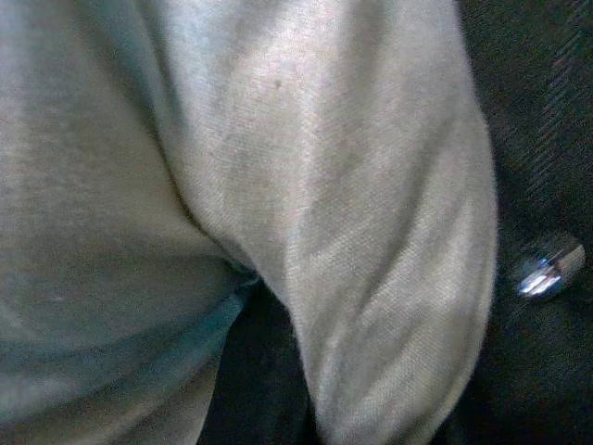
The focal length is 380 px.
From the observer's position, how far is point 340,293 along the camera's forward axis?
5.7 cm

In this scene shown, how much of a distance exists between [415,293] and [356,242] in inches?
0.50

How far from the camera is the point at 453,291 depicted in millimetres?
60

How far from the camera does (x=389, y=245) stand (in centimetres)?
5.8

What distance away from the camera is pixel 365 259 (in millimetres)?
57

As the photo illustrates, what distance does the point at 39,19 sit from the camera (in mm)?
69

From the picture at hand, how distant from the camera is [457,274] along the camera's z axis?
60mm

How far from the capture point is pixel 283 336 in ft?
0.213

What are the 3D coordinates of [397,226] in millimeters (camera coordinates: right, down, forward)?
(16, 1, 59)

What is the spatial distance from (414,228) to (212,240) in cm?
3.3

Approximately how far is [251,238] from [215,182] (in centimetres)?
1.1

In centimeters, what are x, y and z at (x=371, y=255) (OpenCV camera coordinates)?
(1.1, 0.5, 5.7)

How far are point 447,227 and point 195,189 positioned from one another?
0.134 ft

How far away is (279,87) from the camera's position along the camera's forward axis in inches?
2.19

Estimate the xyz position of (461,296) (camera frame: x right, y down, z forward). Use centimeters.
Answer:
(2.7, 1.2, 6.1)

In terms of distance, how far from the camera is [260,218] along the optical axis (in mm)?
60

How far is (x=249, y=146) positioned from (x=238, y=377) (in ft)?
0.127
